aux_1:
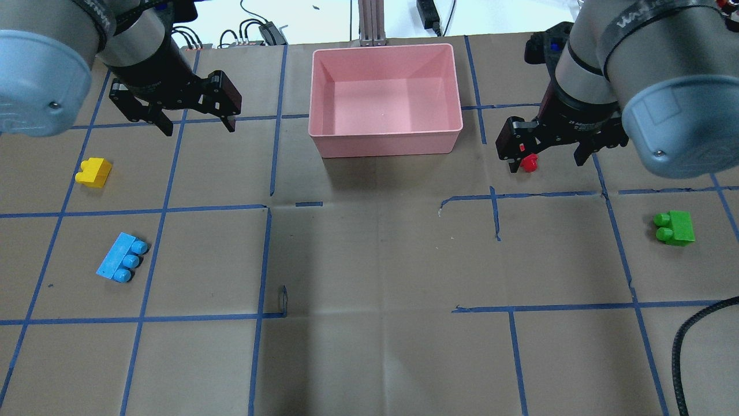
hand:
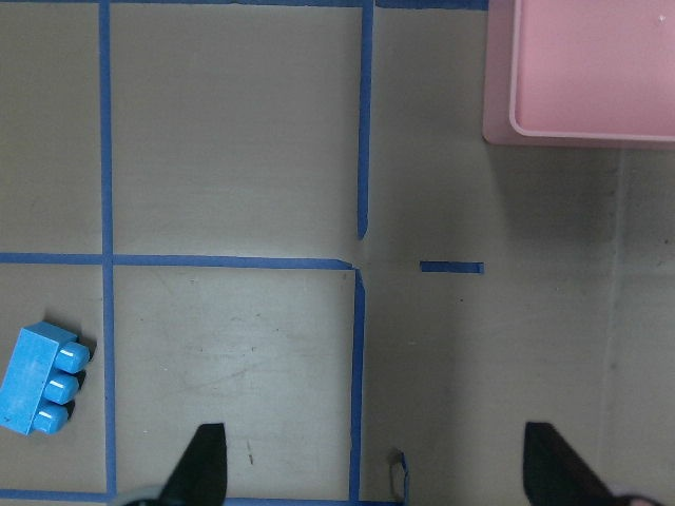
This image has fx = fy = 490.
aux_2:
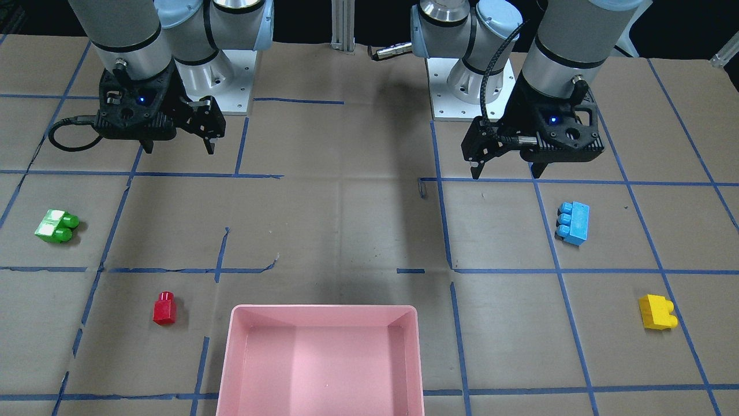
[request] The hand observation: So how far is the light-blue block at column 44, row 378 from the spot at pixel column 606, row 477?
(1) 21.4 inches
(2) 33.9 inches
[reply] 1
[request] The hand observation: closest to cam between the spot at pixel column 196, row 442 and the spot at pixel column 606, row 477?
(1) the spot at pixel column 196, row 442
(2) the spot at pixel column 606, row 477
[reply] 1
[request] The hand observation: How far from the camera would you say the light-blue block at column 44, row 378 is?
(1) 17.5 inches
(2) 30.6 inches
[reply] 1
